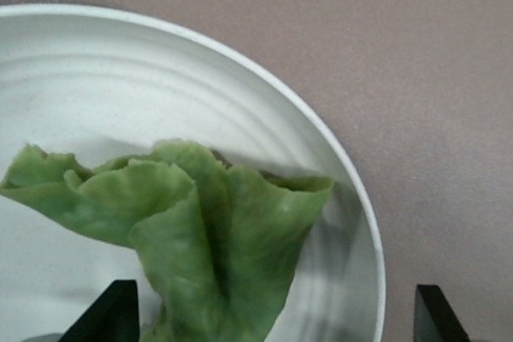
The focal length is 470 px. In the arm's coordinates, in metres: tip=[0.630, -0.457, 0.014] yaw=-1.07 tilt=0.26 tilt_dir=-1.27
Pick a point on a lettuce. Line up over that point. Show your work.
Lettuce: pixel (200, 257)
Spot straight below the gripper: (277, 306)
Error right in the picture ~ -0.026 m
Error up in the picture ~ 0.026 m
Picture right, in the arm's axes = (cos(yaw), sin(yaw)) = (cos(-1.07), sin(-1.07)) = (0.480, -0.877)
Picture up, in the arm's axes = (-sin(yaw), cos(yaw)) = (0.877, 0.480)
Move = error right * picture right + error up * picture up = -0.026 * (0.480, -0.877) + 0.026 * (0.877, 0.480) = (0.010, 0.035) m
Goal = tip + move = (0.630, -0.457) + (0.010, 0.035) = (0.640, -0.422) m
Length of the move = sqrt(0.010**2 + 0.035**2) = 0.036 m
Lined up to begin with (within 0.02 m)? 0.036 >= 0.02, so no
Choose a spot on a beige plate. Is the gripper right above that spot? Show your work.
Beige plate: pixel (61, 63)
Spot straight below the gripper: (277, 306)
Error right in the picture ~ -0.065 m
Error up in the picture ~ 0.086 m
Picture right, in the arm's axes = (cos(yaw), sin(yaw)) = (cos(-1.07), sin(-1.07)) = (0.480, -0.877)
Picture up, in the arm's axes = (-sin(yaw), cos(yaw)) = (0.877, 0.480)
Move = error right * picture right + error up * picture up = -0.065 * (0.480, -0.877) + 0.086 * (0.877, 0.480) = (0.044, 0.098) m
Goal = tip + move = (0.630, -0.457) + (0.044, 0.098) = (0.674, -0.359) m
Length of the move = sqrt(0.044**2 + 0.098**2) = 0.107 m
Lined up (within 0.02 m)? 0.107 >= 0.02, so no
